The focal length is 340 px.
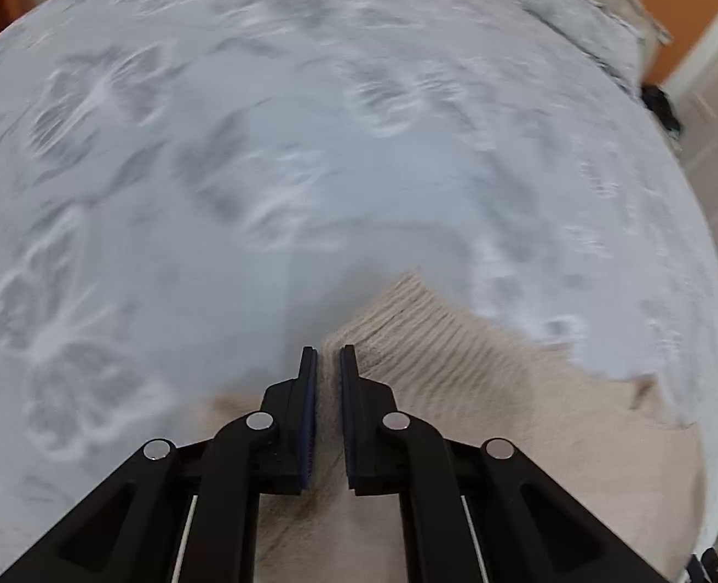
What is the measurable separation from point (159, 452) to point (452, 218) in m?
0.20

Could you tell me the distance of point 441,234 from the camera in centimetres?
19.7

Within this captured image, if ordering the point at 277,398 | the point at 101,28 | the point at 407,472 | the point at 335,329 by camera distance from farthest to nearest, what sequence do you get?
the point at 101,28
the point at 335,329
the point at 277,398
the point at 407,472

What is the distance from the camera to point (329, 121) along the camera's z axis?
20.4 cm

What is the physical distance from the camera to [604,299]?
0.779ft

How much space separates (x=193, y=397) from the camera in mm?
123

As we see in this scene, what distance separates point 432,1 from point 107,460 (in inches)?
27.63

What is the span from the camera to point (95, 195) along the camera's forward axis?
0.439ft

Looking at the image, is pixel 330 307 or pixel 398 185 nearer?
pixel 330 307

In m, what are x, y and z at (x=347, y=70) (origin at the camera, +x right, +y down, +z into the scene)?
(-0.006, -0.182, 0.235)

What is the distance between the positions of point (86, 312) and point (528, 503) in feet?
0.57

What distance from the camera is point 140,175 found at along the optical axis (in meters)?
0.15

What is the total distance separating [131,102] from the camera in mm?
160

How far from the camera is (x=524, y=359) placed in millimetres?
177

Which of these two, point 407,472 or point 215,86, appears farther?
point 215,86

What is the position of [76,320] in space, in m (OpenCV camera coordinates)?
(-0.127, 0.016, 0.113)

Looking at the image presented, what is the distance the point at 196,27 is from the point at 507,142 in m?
0.31

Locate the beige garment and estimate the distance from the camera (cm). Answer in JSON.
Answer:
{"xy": [466, 395], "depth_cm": 15.5}
